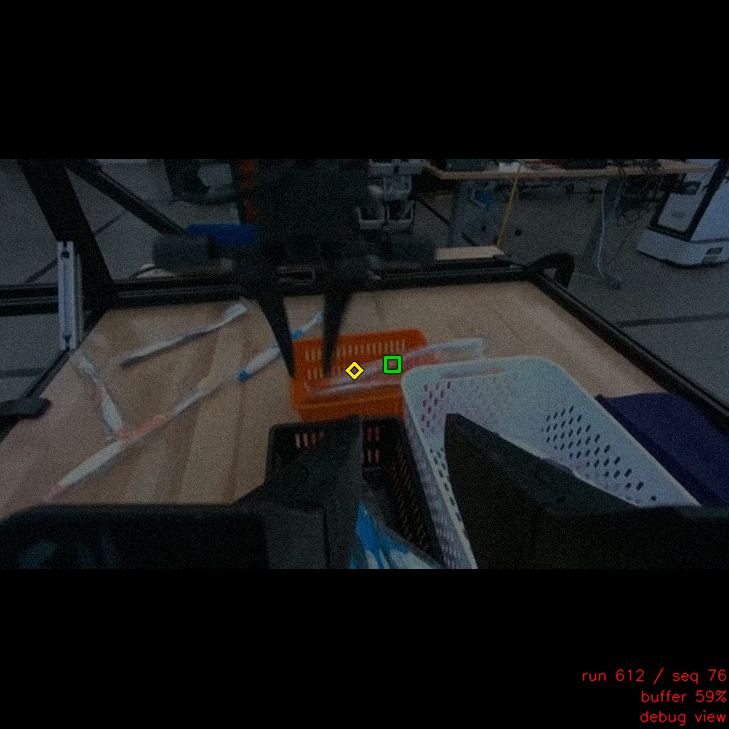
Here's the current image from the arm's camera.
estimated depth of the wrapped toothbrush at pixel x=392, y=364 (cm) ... 36.6
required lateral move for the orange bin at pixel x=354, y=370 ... left
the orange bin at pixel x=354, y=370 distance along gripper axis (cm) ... 27.1
